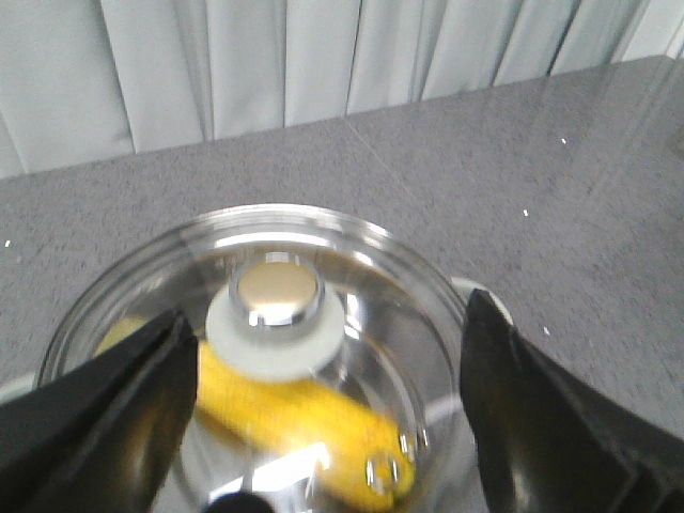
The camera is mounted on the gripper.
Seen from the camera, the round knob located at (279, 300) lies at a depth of 24.0 centimetres.
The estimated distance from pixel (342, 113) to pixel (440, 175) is 17.7 centimetres.
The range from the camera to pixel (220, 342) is 25.1 centimetres.
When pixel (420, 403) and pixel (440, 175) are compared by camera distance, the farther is pixel (440, 175).
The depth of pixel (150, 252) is 32.7 centimetres.
